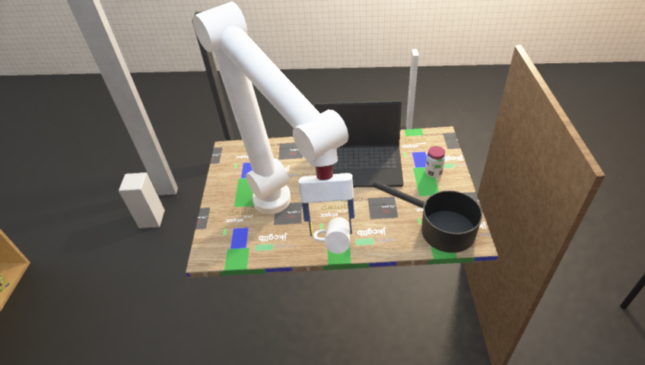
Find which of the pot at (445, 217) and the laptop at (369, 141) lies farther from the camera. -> the laptop
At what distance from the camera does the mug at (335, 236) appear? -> 4.0 ft
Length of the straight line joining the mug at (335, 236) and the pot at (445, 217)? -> 1.4 ft
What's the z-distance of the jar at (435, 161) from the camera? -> 5.0 ft
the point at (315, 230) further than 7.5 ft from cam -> no
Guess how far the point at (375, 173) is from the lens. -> 5.3 ft
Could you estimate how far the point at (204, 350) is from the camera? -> 7.1 ft
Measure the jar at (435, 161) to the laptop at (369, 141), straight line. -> 0.9 ft
